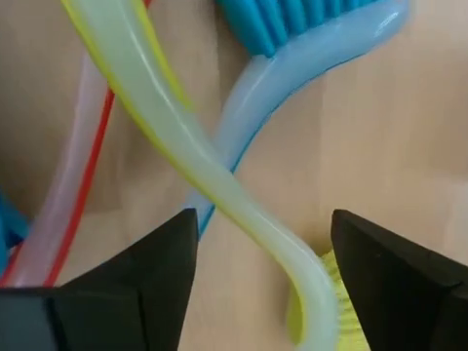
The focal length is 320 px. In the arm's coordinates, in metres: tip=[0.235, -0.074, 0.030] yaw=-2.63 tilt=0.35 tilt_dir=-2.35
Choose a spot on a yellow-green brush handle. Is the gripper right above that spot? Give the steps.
Yellow-green brush handle: at (212, 185)
Where the gripper would land: (243, 209)
Offset right in the image ≈ -0.013 m
Offset up in the image ≈ 0.012 m
Image right, in the arm's axes = (cos(yaw), sin(yaw)) = (cos(-2.63), sin(-2.63)) = (-0.872, -0.490)
Image up, in the arm's axes = (-sin(yaw), cos(yaw)) = (0.490, -0.872)
Move = offset right * image right + offset up * image up = -0.013 * (-0.872, -0.490) + 0.012 * (0.490, -0.872) = (0.017, -0.004) m
New position = tip + move = (0.235, -0.074) + (0.017, -0.004) = (0.252, -0.078) m
Length of the move = sqrt(0.017^2 + (-0.004)^2) = 0.017 m
Lined up (within 0.02 m)? 0.017 < 0.02, so yes
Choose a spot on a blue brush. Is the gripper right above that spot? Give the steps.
Blue brush: at (311, 39)
Where the gripper would land: (243, 209)
Offset right in the image ≈ 0.022 m
Offset up in the image ≈ 0.063 m
Image right, in the arm's axes = (cos(yaw), sin(yaw)) = (cos(-2.63), sin(-2.63)) = (-0.872, -0.490)
Image up, in the arm's axes = (-sin(yaw), cos(yaw)) = (0.490, -0.872)
Move = offset right * image right + offset up * image up = 0.022 * (-0.872, -0.490) + 0.063 * (0.490, -0.872) = (0.012, -0.066) m
New position = tip + move = (0.235, -0.074) + (0.012, -0.066) = (0.247, -0.140) m
Length of the move = sqrt(0.012^2 + (-0.066)^2) = 0.067 m
Lined up (within 0.02 m)? 0.067 >= 0.02, so no
